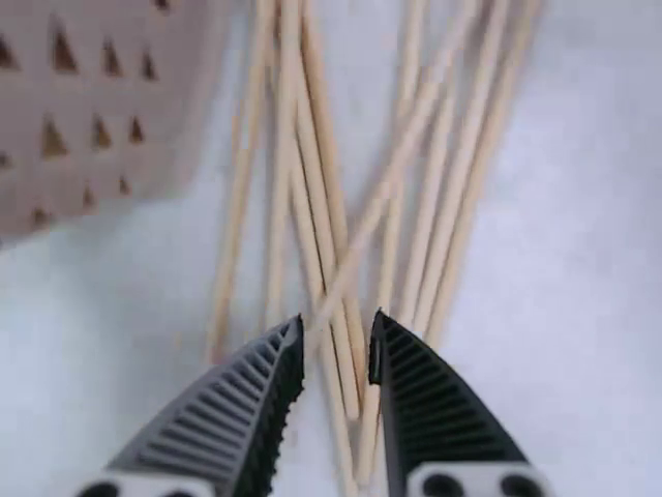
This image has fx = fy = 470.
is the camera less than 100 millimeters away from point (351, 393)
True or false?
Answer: False.
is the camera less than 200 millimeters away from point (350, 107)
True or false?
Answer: True.
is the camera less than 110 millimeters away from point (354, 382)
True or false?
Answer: False.
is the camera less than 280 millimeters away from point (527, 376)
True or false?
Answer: True.
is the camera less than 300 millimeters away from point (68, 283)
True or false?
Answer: True.
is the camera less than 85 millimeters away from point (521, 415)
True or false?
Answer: False.
